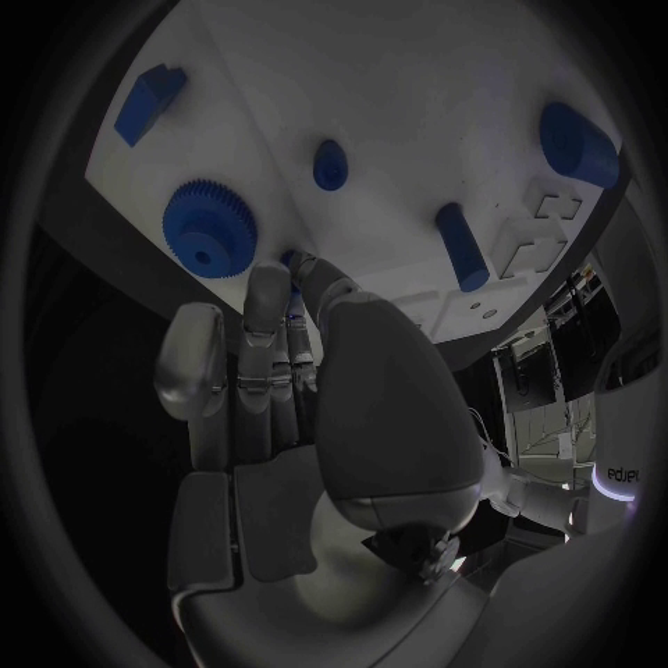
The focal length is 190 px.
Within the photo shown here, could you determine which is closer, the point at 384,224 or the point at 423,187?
the point at 423,187

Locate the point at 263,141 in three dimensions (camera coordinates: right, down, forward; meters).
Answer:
(-0.030, -0.071, 0.066)

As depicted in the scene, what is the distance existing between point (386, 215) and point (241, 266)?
97 millimetres

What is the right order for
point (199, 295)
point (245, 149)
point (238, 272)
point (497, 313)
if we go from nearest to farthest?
point (245, 149) → point (238, 272) → point (199, 295) → point (497, 313)

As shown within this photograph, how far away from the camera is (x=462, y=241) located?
0.247 ft

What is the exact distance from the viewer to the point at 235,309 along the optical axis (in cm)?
18.8

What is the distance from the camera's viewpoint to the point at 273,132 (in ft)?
0.18

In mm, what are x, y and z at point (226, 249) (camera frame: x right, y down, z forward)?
(-60, -39, 95)

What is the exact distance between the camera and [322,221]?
94 mm

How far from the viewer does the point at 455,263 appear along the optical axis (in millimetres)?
78

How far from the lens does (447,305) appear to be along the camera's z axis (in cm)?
19.0

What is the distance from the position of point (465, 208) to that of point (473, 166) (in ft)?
0.08

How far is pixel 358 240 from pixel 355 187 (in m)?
0.03

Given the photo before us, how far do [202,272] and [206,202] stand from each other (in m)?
0.04

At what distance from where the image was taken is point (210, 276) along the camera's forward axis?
111mm

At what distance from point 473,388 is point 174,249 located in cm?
169.1

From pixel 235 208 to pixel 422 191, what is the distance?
9.9 centimetres

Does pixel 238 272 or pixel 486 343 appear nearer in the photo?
pixel 238 272

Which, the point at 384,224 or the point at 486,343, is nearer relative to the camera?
the point at 384,224

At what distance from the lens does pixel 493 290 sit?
0.531ft

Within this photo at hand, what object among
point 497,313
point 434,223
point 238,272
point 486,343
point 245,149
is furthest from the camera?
point 486,343

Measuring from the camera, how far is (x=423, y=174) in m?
0.07

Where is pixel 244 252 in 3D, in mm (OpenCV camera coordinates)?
(-55, -42, 109)
